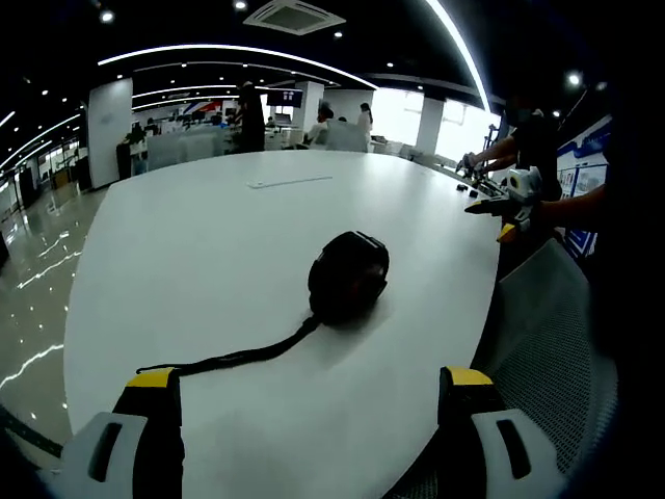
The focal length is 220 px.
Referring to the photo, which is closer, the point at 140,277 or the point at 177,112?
the point at 140,277

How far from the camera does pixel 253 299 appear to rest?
0.24 meters

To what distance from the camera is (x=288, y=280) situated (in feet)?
0.90

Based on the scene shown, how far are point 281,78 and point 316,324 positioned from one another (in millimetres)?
7833

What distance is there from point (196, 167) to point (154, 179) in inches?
7.40

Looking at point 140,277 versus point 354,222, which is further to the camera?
point 354,222

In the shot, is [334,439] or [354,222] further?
[354,222]

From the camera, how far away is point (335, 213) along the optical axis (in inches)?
18.24

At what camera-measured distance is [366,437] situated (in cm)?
13.4

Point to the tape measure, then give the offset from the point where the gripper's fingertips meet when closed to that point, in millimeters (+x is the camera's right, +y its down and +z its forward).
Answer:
(349, 276), offset (22, -48, 78)

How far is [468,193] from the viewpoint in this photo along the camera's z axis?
1.07 metres

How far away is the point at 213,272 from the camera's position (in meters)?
0.27

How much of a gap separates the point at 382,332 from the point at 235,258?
21.7 cm

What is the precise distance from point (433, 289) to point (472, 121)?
6.28 m

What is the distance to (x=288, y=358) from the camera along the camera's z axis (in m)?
0.19

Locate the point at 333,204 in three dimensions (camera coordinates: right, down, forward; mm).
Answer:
(30, -141, 505)

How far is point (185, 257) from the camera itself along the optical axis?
0.28 meters

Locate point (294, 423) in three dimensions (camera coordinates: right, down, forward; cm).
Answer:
(-2.0, 12.5, 13.9)
